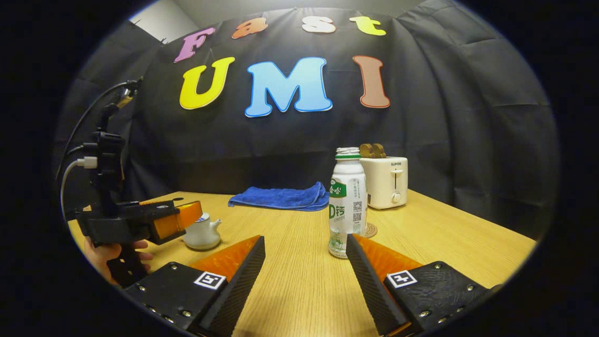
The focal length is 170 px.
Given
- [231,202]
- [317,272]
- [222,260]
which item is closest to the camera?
[222,260]

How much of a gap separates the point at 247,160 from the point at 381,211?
0.531m

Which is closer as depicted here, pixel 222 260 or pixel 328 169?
pixel 222 260

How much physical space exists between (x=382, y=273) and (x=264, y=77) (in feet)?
2.493

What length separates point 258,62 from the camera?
612 millimetres

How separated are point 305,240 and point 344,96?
60.3 centimetres

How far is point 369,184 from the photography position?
18.18 inches

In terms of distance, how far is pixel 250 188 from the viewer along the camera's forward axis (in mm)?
673

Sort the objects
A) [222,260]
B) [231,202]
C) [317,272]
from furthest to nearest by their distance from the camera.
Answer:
[231,202], [317,272], [222,260]

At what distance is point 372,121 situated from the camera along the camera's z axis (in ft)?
2.052

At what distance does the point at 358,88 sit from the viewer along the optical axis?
24.09 inches

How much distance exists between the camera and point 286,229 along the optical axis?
36.6cm

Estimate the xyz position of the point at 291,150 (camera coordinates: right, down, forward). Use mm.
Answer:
(-31, -78, 641)

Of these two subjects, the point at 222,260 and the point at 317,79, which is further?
the point at 317,79

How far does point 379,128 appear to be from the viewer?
2.060 feet

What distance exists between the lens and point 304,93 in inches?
23.91

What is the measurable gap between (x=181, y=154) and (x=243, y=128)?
366 mm

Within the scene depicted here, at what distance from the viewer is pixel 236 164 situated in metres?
0.672

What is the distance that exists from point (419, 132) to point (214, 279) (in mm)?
826

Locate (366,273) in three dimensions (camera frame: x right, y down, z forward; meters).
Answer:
(0.042, 0.078, 0.083)

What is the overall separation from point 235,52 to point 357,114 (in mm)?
702

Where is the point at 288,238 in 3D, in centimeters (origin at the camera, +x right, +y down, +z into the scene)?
(-2.4, 16.1, 31.8)

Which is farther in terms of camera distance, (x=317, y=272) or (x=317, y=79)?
(x=317, y=79)
